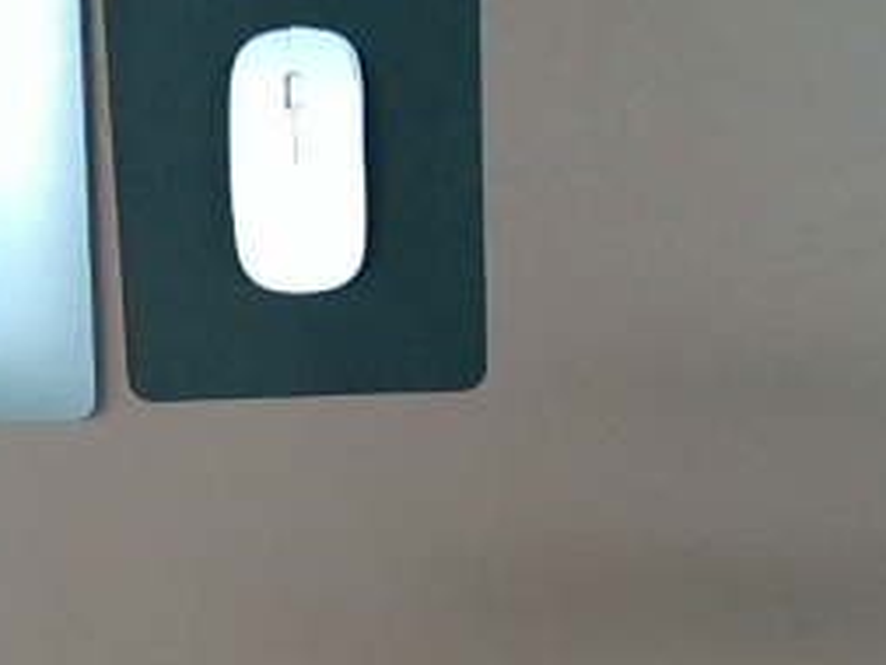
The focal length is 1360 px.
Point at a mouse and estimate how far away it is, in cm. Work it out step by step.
Position in the image: (295, 78)
Opposite edges: (297, 26), (297, 292)
Size in pixels = 292 − 26 = 266 px
Actual size ≈ 11.2 cm
Depth = focal length × actual size ÷ size in pixels = 1360 × 11.2 ÷ 266 = 57.3 cm
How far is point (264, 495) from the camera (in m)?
0.630
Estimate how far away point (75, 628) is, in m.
0.646
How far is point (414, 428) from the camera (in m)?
0.621
